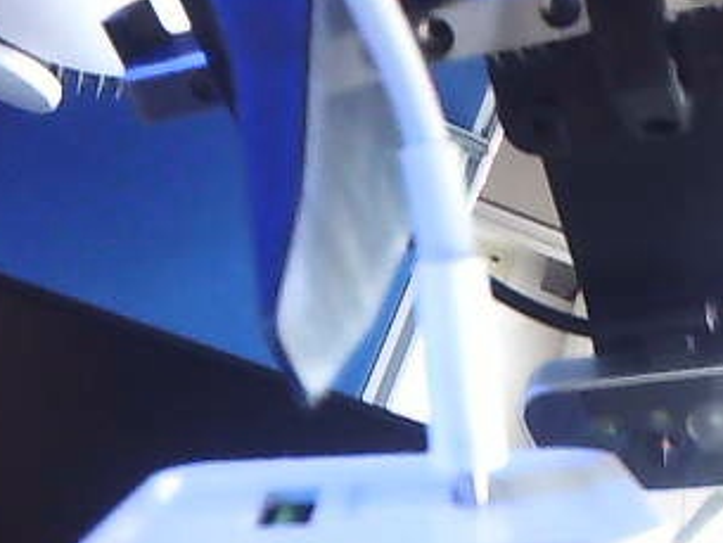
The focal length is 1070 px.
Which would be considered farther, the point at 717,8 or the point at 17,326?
the point at 17,326

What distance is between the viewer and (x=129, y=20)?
19.0 cm

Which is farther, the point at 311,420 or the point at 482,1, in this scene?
the point at 311,420

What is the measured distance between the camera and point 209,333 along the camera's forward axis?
2.042 feet

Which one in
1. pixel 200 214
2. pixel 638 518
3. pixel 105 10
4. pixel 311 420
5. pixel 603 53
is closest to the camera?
pixel 638 518

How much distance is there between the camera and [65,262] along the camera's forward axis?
0.628m

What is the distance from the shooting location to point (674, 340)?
0.197 m

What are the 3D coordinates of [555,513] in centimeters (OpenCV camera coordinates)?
(1.5, 1.9, 8.4)

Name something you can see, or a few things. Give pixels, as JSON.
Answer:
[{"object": "white Type-C charging cable", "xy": [451, 283]}]

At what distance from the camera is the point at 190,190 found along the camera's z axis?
682 mm

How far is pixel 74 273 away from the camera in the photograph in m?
0.625

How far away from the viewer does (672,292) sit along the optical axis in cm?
19.6

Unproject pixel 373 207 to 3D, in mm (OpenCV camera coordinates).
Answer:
(2, -9, 147)

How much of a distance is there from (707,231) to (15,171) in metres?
0.541

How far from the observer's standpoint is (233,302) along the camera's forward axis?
636 millimetres

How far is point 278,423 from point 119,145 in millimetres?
319

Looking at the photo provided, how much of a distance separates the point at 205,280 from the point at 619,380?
470 mm

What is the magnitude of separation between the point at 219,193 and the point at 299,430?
0.922ft
